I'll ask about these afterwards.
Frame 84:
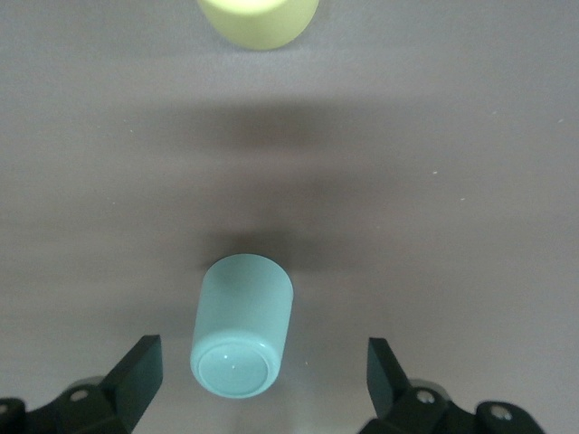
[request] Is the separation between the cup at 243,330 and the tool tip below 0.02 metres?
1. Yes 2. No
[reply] 2. No
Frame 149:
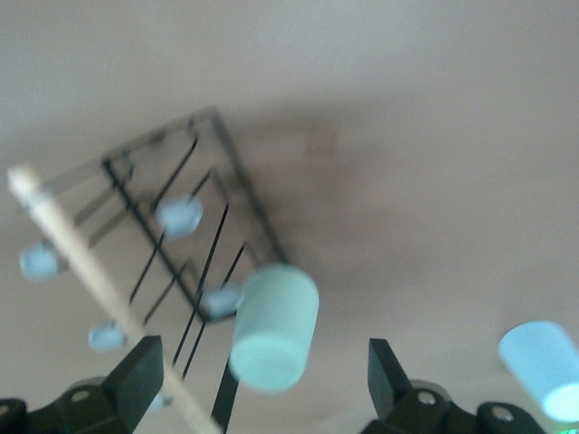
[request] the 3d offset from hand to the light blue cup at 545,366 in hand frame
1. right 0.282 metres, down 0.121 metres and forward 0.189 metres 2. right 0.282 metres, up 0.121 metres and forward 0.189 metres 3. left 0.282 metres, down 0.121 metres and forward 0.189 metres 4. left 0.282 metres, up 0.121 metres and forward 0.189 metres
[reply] 1. right 0.282 metres, down 0.121 metres and forward 0.189 metres
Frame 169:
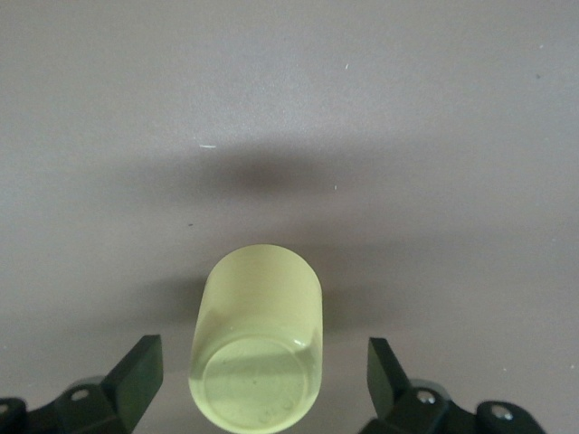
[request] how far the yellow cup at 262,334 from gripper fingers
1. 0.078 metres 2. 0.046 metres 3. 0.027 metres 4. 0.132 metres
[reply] 3. 0.027 metres
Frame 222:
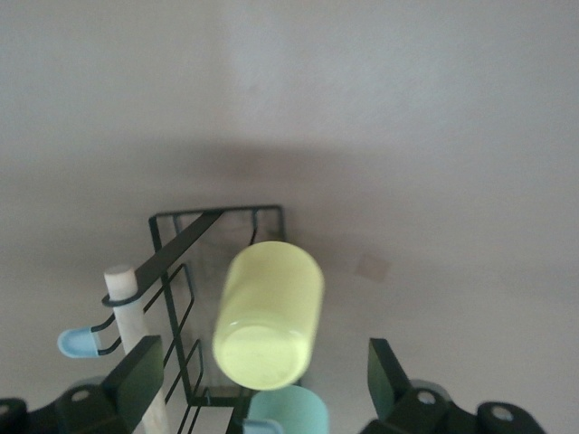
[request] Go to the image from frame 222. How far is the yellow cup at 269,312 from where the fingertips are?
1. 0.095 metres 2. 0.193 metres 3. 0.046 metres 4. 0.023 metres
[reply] 3. 0.046 metres
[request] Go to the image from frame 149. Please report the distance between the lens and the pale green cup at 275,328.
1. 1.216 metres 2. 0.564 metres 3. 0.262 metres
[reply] 3. 0.262 metres
